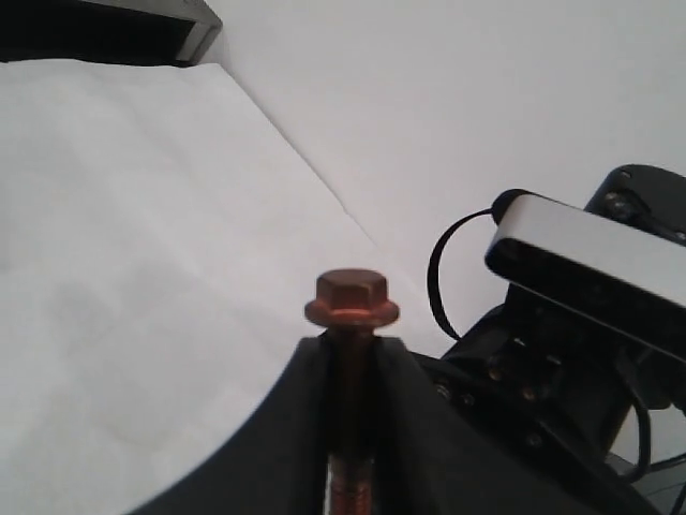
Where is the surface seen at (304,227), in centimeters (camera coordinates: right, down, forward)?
(-5.2, -0.9, 71.1)

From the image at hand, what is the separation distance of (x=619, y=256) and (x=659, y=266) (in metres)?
0.01

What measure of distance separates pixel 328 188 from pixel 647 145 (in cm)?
43.9

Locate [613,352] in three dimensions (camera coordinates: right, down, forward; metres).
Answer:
(0.091, 0.040, 0.180)

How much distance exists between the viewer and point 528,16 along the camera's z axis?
2.145 feet

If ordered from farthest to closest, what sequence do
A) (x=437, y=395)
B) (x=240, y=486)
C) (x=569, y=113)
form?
(x=569, y=113)
(x=437, y=395)
(x=240, y=486)

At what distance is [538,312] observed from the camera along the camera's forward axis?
0.19 m

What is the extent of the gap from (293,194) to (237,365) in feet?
1.06

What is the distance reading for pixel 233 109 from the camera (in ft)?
2.59

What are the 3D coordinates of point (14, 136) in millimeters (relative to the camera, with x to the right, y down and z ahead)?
(-292, -86, 474)

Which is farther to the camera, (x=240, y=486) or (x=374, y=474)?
(x=374, y=474)

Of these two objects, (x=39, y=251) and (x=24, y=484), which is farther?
(x=39, y=251)

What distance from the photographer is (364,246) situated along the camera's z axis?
796 mm

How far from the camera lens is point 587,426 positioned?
170 mm

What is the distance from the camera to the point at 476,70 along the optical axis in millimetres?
697

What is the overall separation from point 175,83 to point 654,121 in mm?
607

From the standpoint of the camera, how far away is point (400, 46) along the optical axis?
729 millimetres

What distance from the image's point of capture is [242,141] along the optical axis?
0.75 metres

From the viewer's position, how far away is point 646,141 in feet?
2.10

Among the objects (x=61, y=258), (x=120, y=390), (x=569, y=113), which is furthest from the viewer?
(x=569, y=113)

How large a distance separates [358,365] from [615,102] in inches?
25.65

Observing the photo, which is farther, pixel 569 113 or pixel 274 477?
pixel 569 113

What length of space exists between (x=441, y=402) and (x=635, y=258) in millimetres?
100
